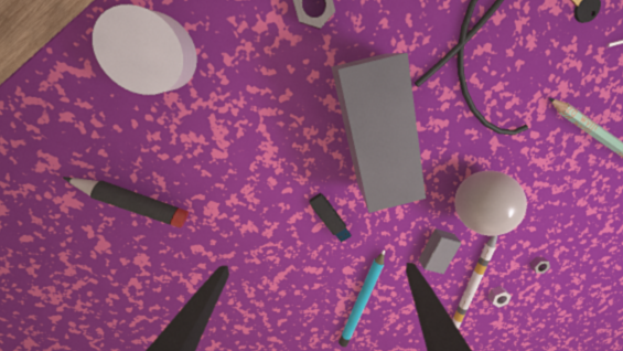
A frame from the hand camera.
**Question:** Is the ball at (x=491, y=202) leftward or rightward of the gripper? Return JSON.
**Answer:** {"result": "right"}

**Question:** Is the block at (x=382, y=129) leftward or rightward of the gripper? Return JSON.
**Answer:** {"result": "right"}

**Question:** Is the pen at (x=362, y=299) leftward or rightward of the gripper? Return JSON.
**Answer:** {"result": "right"}

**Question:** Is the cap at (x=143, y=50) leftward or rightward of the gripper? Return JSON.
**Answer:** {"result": "left"}

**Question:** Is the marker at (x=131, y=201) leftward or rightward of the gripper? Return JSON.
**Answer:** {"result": "left"}

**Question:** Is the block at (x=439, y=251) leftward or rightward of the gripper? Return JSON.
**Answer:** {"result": "right"}

